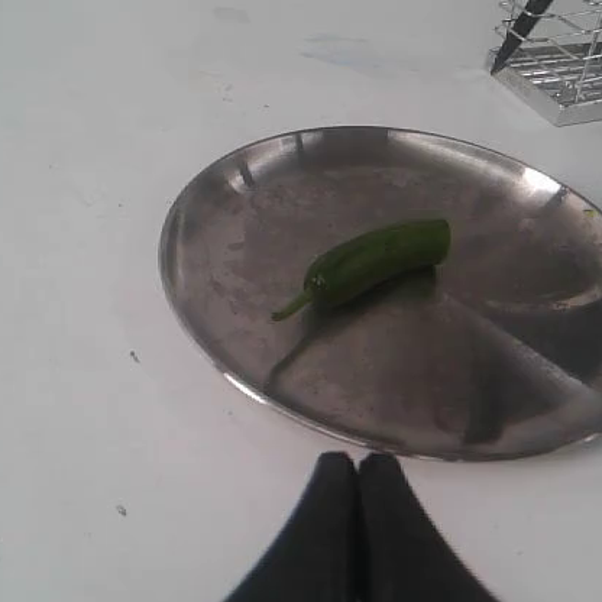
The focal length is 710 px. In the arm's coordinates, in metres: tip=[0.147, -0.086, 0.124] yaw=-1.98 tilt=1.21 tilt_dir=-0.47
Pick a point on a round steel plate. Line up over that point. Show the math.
Round steel plate: at (552, 362)
Where the gripper would land: below the picture
Gap right in the picture ≈ 0.113 m
Gap up in the picture ≈ 0.166 m
Picture right, in the arm's axes = (cos(yaw), sin(yaw)) = (cos(-1.98), sin(-1.98)) = (-0.398, -0.917)
Picture up, in the arm's axes = (-sin(yaw), cos(yaw)) = (0.917, -0.398)
Move = gap right * picture right + gap up * picture up = 0.113 * (-0.398, -0.917) + 0.166 * (0.917, -0.398) = (0.107, -0.170) m
Target = tip + move = (0.147, -0.086) + (0.107, -0.170) = (0.254, -0.256) m
Distance to move = sqrt(0.107^2 + (-0.170)^2) = 0.201 m
Lined up before the move (within 0.02 m)? 0.201 >= 0.02, so no
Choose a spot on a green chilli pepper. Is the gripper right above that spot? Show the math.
Green chilli pepper: at (369, 261)
Where the gripper would land: below the picture
Gap right in the picture ≈ 0.024 m
Gap up in the picture ≈ 0.202 m
Picture right, in the arm's axes = (cos(yaw), sin(yaw)) = (cos(-1.98), sin(-1.98)) = (-0.398, -0.917)
Picture up, in the arm's axes = (-sin(yaw), cos(yaw)) = (0.917, -0.398)
Move = gap right * picture right + gap up * picture up = 0.024 * (-0.398, -0.917) + 0.202 * (0.917, -0.398) = (0.176, -0.102) m
Target = tip + move = (0.147, -0.086) + (0.176, -0.102) = (0.323, -0.188) m
Distance to move = sqrt(0.176^2 + (-0.102)^2) = 0.203 m
Lined up (within 0.02 m)? 0.203 >= 0.02, so no
